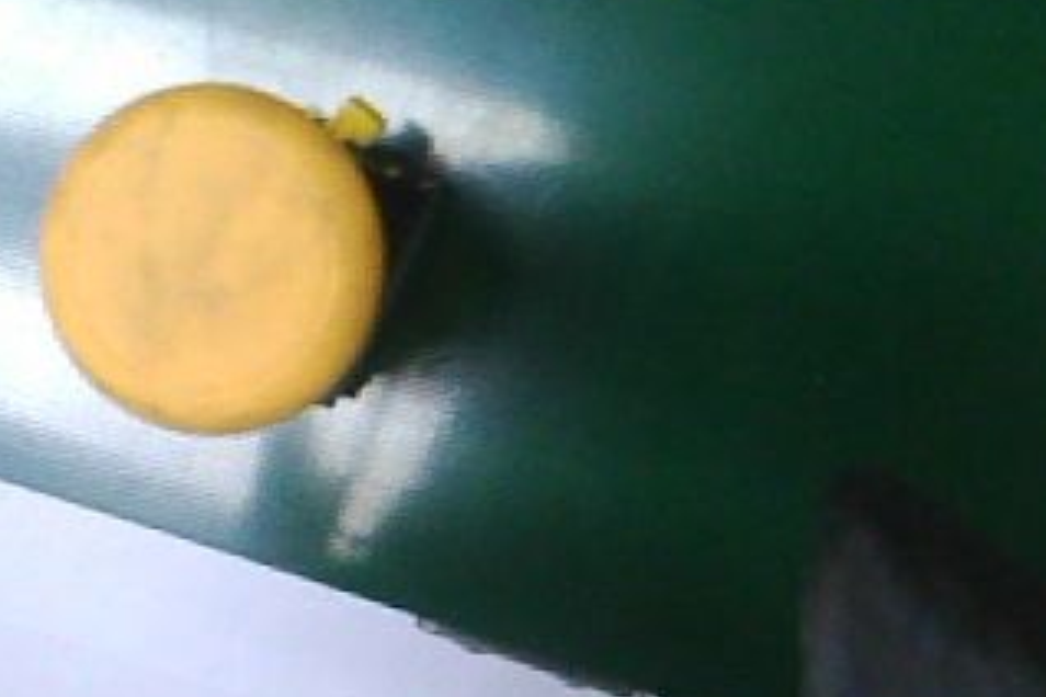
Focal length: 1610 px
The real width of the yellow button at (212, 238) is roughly 1.4 in.
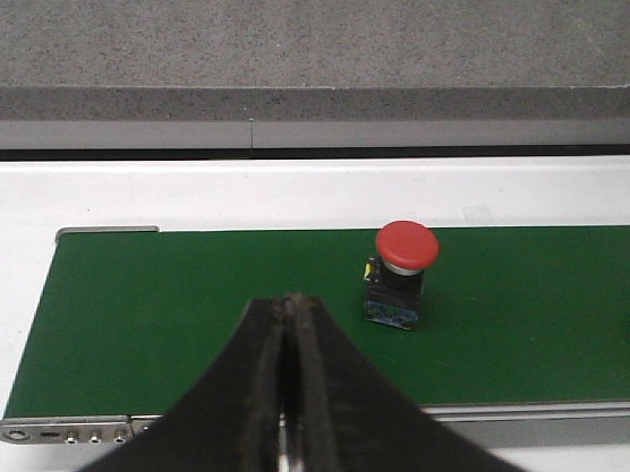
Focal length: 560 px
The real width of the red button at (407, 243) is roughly 1.6 in.
